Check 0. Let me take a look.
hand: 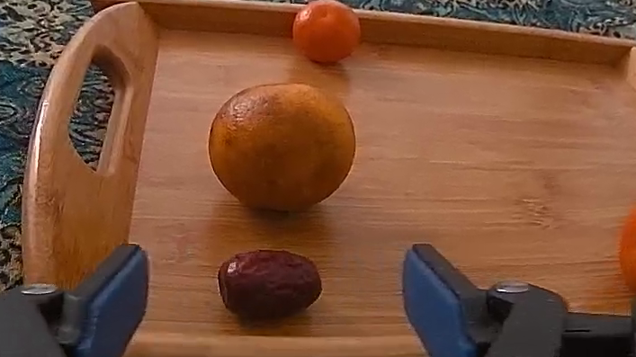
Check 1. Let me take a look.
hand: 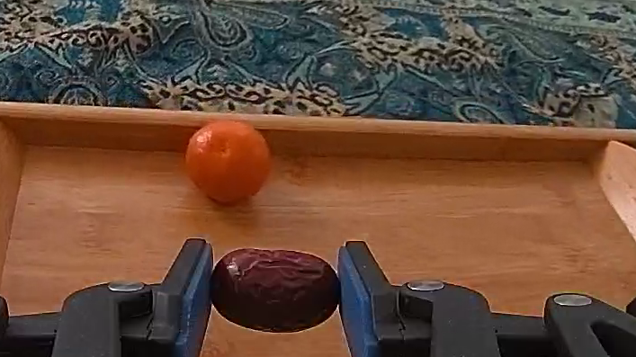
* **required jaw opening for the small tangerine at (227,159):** 4 cm
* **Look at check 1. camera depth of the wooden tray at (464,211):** 31 cm
